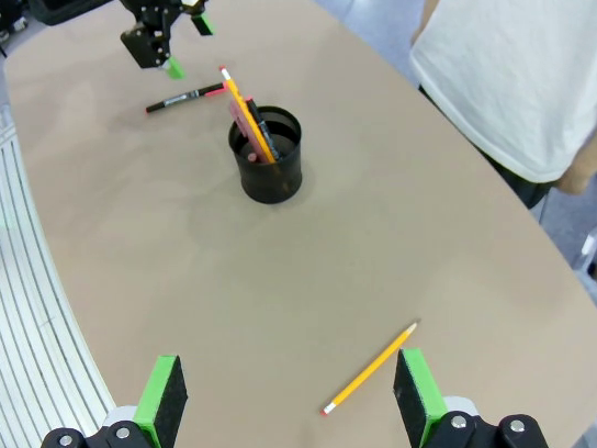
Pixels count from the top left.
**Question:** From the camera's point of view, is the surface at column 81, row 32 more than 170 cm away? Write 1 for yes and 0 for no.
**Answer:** 0

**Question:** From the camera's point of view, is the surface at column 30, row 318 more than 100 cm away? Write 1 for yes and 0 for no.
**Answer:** 0

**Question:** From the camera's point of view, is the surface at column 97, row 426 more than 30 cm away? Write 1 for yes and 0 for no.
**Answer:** 1

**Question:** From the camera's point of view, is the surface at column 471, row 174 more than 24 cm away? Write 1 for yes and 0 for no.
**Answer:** 1

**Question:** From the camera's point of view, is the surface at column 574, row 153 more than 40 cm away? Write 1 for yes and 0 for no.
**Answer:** 1

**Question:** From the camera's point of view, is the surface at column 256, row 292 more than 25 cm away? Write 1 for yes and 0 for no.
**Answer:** 1

